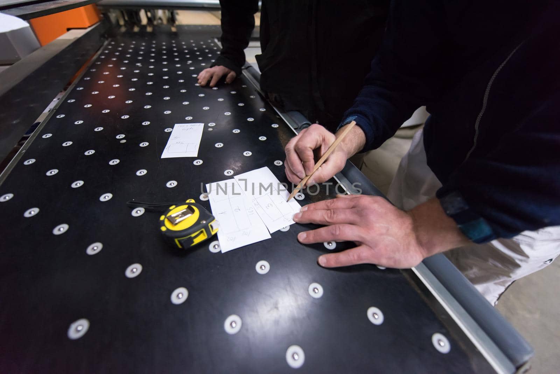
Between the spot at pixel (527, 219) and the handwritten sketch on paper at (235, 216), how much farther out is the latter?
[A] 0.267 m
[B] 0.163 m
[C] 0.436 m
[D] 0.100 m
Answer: D
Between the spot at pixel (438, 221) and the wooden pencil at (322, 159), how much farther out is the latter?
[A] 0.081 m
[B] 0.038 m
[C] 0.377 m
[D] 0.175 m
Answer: A
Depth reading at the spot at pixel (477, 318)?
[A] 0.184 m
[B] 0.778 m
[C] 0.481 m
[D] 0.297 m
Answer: D
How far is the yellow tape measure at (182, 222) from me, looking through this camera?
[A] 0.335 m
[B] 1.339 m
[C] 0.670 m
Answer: A
